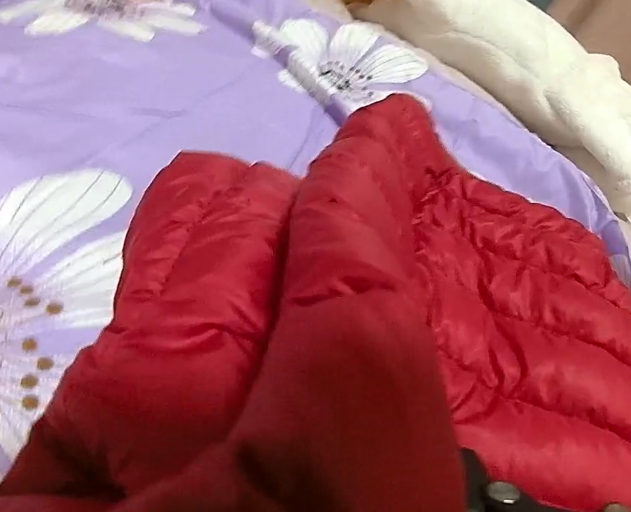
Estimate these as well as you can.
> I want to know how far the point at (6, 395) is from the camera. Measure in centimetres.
10.3 cm or so.
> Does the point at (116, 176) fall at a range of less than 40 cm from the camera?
yes
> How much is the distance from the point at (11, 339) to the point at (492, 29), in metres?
It comes to 0.629 m.
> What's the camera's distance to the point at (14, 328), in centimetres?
12.0 cm or so.
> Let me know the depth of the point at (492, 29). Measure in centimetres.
48.8 cm from the camera.
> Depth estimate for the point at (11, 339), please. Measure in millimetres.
Maybe 117 mm.
